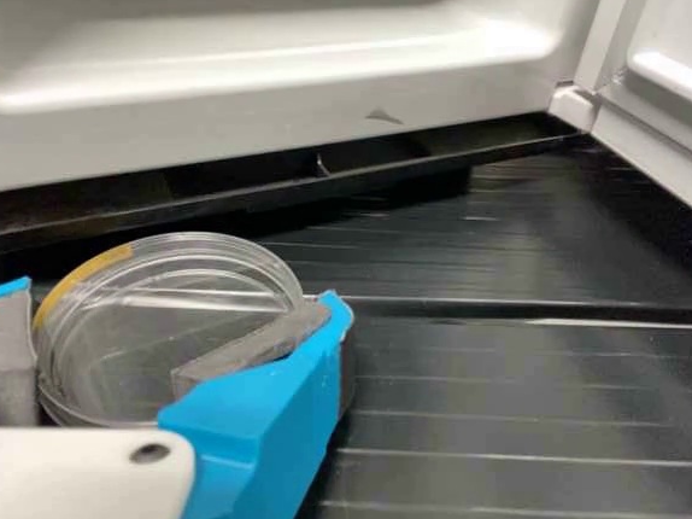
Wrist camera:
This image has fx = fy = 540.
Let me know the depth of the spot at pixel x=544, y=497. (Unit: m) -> Approximately 0.172 m.
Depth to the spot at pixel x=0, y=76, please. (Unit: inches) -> Approximately 8.3 in.
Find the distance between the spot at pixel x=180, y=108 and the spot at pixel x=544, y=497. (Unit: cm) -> Approximately 20.4 cm.
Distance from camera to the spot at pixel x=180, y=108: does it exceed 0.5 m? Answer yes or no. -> No.
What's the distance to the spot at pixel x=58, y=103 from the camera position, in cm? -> Approximately 21.6 cm.
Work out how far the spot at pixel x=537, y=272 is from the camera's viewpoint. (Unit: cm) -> Approximately 26.3 cm.
